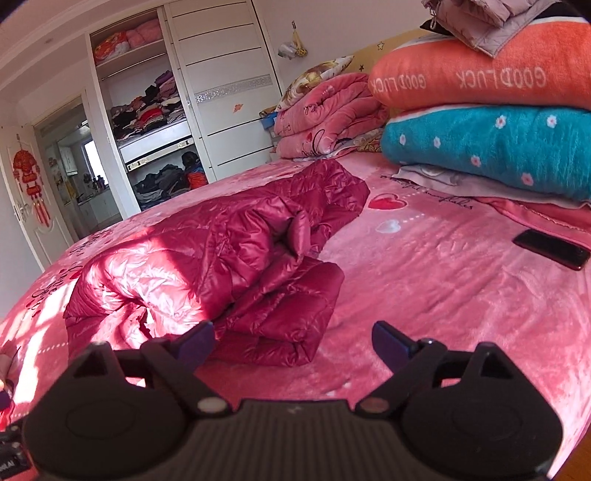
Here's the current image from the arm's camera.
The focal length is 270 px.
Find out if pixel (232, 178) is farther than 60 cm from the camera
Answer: Yes.
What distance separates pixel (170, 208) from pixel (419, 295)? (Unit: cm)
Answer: 113.2 cm.
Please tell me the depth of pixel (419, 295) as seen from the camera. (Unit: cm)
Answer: 29.1 cm.
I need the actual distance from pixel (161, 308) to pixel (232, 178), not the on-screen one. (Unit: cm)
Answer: 122.8 cm.
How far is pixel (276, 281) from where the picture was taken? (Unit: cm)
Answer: 26.5 cm.
